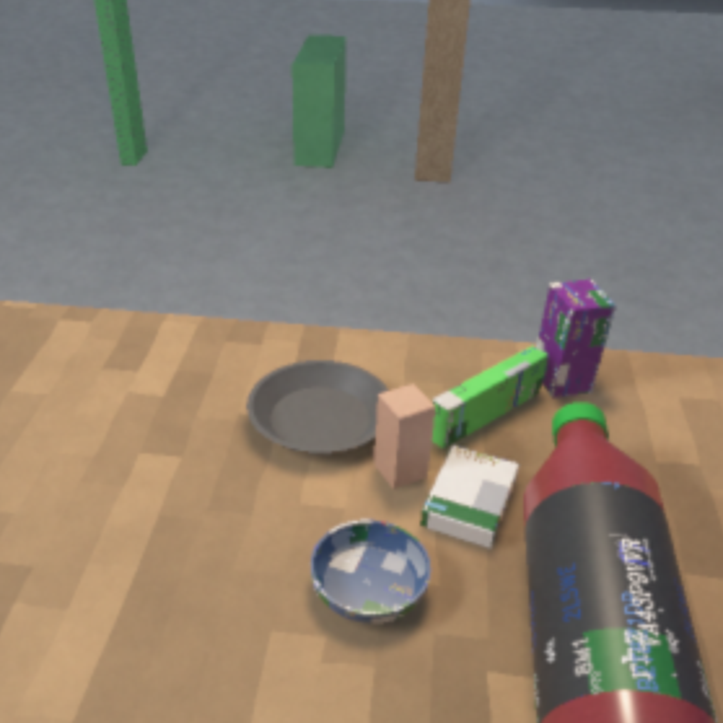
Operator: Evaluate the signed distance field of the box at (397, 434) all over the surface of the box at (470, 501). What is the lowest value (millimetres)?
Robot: 8 millimeters
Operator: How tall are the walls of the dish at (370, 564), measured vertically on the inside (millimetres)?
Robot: 14 millimeters
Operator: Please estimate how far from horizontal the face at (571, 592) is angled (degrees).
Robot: 41°
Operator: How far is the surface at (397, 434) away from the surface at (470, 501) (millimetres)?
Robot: 55 millimeters
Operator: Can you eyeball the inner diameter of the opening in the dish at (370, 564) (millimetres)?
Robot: 57 millimeters
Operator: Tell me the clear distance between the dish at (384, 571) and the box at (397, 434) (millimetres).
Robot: 40 millimeters
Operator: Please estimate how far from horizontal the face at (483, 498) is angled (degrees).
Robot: 0°
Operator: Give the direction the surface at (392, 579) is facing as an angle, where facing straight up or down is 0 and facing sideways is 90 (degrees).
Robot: 0°
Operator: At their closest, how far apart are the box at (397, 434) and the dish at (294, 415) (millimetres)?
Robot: 6 millimeters
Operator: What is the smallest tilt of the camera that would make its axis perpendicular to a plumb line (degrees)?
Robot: 36°
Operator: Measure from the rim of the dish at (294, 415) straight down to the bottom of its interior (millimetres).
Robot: 12 millimeters
